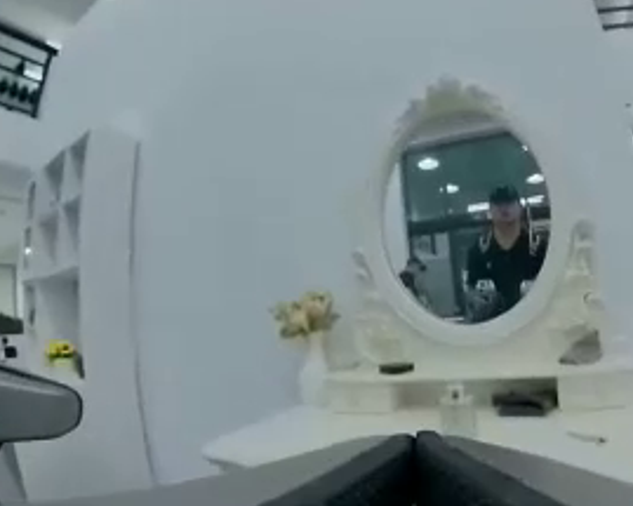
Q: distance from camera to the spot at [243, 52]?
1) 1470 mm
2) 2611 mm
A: 1
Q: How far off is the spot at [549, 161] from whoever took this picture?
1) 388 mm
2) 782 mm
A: 2
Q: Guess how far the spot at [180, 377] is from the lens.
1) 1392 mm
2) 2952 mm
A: 1
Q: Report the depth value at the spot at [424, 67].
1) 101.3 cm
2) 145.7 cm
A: 1
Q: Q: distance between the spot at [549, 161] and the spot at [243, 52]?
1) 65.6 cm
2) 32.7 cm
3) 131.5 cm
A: 3
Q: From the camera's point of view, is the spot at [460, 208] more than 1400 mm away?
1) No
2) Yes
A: 1
